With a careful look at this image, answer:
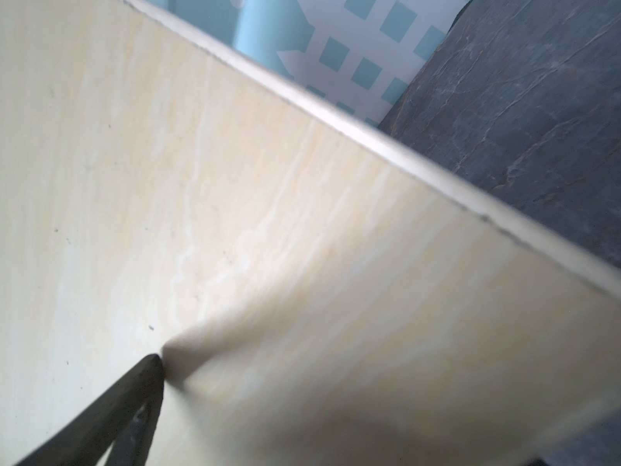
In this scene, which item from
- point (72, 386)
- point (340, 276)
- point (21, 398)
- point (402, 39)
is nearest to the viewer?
point (340, 276)

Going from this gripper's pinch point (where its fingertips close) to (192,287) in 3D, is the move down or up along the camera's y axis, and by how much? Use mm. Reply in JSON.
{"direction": "up", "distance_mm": 32}

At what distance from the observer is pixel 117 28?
6.9 cm

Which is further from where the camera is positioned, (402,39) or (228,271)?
(402,39)

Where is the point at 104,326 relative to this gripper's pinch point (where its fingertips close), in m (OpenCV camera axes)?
(-0.079, -0.011, 0.008)

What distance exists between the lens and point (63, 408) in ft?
0.434

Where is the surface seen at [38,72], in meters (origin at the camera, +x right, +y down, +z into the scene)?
(-0.098, -0.054, 0.083)

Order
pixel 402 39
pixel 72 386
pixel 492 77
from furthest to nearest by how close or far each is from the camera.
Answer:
pixel 402 39 → pixel 492 77 → pixel 72 386

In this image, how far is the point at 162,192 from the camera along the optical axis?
0.254 ft

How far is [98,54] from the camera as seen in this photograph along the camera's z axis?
73mm

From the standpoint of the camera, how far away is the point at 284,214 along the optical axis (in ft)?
0.213

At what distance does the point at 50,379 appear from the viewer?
0.131 metres

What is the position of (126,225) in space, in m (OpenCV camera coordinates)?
(-0.065, -0.002, 0.086)

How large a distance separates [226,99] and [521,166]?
21.6cm

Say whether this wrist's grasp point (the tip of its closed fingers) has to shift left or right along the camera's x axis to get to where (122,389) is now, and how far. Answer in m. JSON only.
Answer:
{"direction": "left", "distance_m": 0.045}

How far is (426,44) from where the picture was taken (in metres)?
0.335

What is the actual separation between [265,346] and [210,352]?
23mm

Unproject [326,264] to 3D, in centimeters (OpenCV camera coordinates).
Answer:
(0.3, 0.7, 6.5)

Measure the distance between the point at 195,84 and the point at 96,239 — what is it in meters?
0.071

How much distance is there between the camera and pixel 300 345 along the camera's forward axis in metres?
0.075

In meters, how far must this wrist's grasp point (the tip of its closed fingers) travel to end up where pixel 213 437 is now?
0.037

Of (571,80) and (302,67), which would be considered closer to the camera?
(571,80)

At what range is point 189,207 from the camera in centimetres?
7.5

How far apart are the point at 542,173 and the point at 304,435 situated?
20.6 cm

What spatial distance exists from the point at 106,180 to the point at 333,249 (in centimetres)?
8.3

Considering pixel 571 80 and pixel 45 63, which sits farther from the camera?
pixel 571 80

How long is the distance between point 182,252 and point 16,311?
13.1 cm
